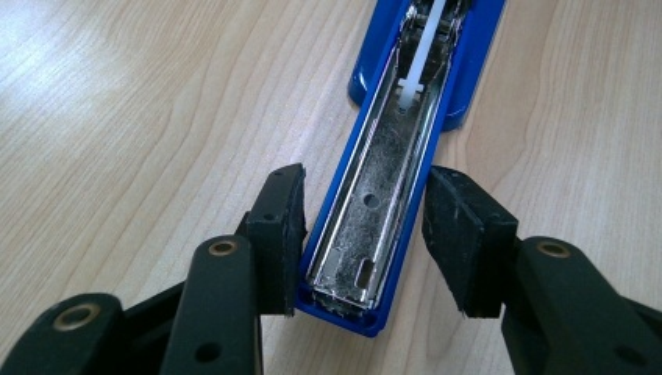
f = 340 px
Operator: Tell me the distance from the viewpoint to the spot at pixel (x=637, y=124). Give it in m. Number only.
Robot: 0.140
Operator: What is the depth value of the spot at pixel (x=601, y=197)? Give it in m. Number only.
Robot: 0.129
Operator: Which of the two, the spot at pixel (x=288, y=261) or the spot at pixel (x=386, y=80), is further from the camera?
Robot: spot at pixel (x=386, y=80)
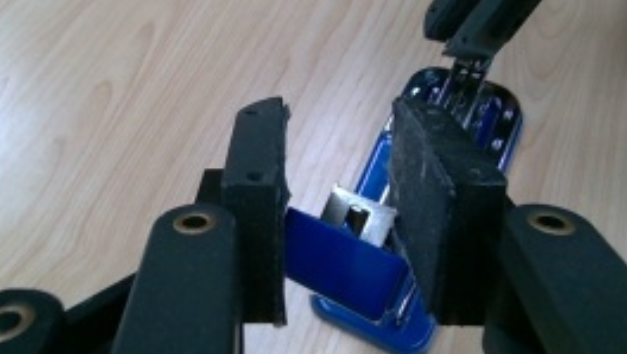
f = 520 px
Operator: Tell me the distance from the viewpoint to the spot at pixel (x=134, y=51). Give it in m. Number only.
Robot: 0.296
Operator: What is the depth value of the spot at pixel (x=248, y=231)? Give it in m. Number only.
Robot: 0.082
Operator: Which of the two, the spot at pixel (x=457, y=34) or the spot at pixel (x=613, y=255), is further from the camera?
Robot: spot at pixel (x=457, y=34)
